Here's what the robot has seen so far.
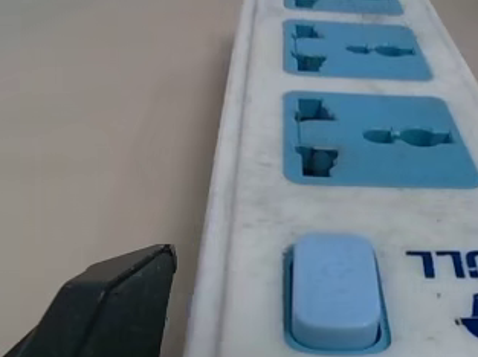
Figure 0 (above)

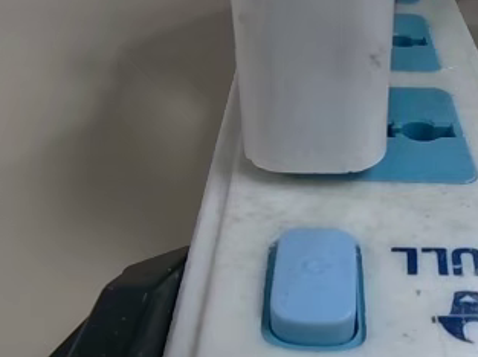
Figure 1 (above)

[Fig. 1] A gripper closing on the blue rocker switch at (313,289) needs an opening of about 0.013 meters.
